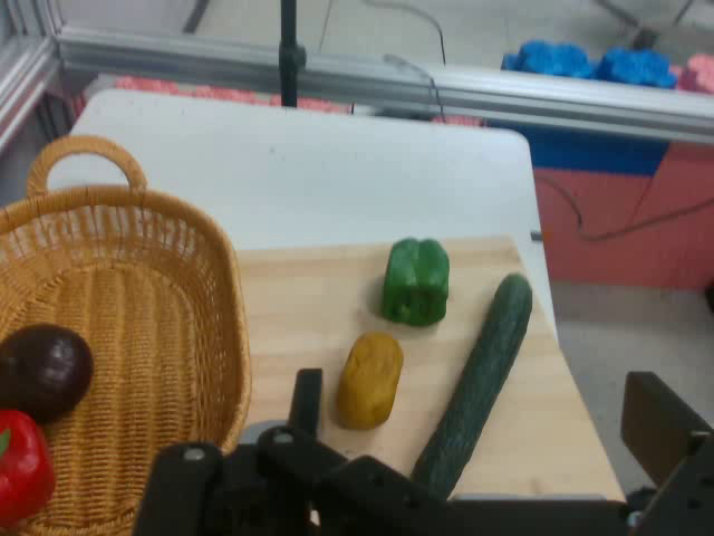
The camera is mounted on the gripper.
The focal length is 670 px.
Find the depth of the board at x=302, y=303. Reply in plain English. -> Relative to the camera, the board at x=302, y=303 sits at a depth of 675 mm.
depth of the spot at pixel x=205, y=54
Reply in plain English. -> From the viewpoint of this photo, the spot at pixel x=205, y=54 is 988 mm away.
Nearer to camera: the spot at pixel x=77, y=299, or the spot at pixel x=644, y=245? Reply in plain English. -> In this photo, of the spot at pixel x=77, y=299 and the spot at pixel x=644, y=245, the one closer to the camera is the spot at pixel x=77, y=299.
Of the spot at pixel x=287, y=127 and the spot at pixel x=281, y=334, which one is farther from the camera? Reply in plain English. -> As for the spot at pixel x=281, y=334 and the spot at pixel x=287, y=127, the farther away is the spot at pixel x=287, y=127.
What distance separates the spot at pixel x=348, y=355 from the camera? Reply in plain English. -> The distance from the camera to the spot at pixel x=348, y=355 is 635 mm.
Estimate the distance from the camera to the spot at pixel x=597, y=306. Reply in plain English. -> The depth of the spot at pixel x=597, y=306 is 1558 mm.
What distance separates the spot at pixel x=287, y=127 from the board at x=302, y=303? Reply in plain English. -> distance from the spot at pixel x=287, y=127 to the board at x=302, y=303 is roughly 304 mm
